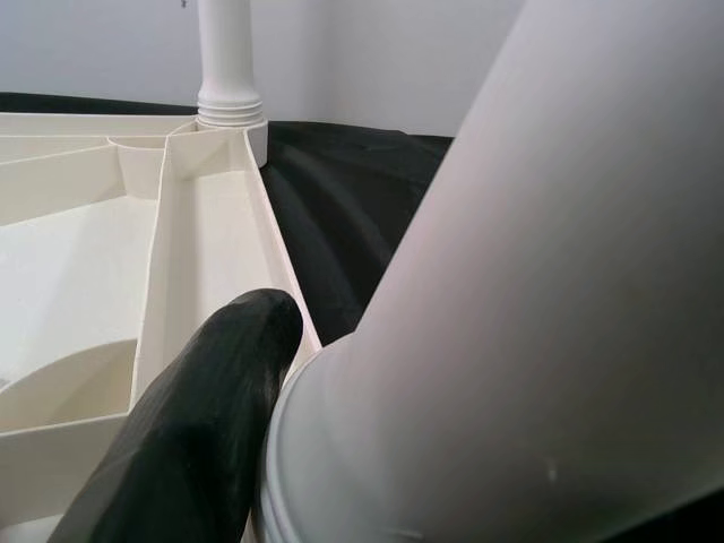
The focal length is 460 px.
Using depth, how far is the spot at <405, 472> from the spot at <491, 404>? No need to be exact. 17 millimetres
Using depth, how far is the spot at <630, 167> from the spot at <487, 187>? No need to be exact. 15 millimetres
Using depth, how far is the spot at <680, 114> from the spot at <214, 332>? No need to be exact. 69 millimetres
